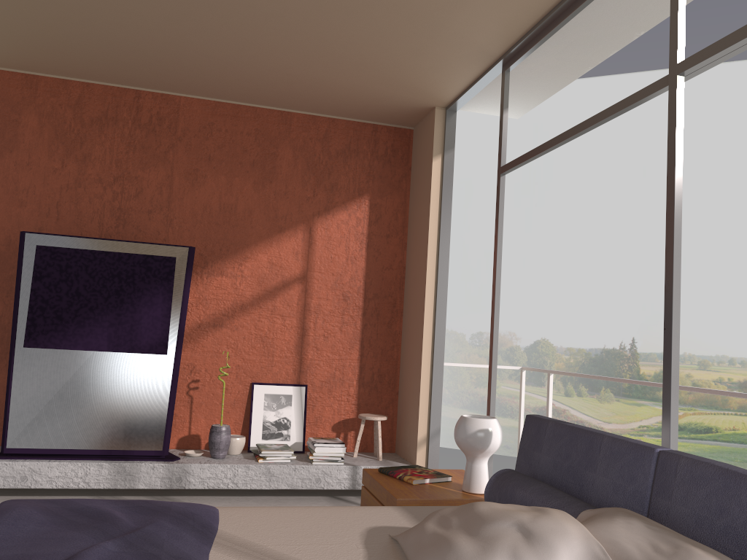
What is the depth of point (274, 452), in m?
4.97
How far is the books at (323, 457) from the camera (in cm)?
504.0
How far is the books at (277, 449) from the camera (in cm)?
499.1
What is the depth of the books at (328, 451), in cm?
506.2
